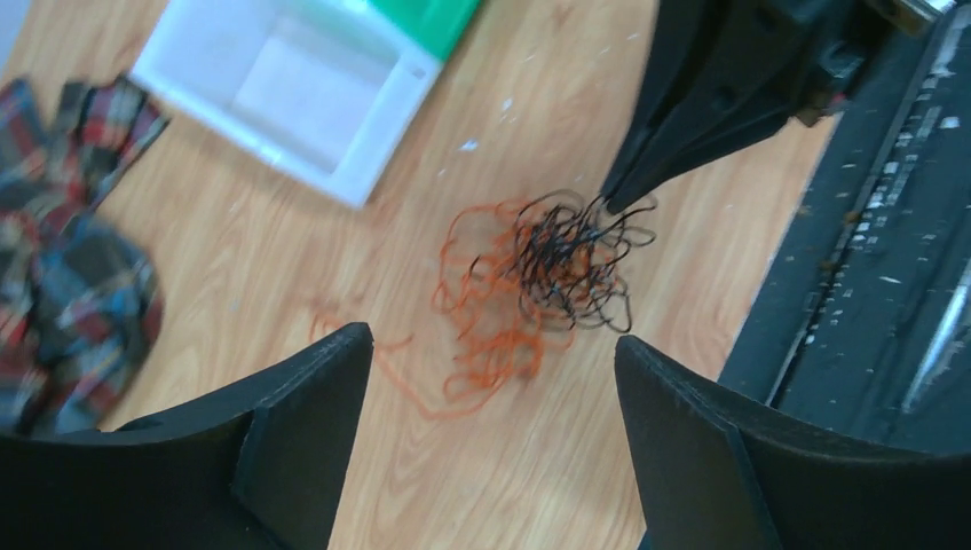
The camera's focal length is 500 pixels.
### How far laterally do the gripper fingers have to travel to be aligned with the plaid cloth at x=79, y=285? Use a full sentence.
The horizontal offset in the image from the tool tip to the plaid cloth at x=79, y=285 is 35.0 centimetres left.

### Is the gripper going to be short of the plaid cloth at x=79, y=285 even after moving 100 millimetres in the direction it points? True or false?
true

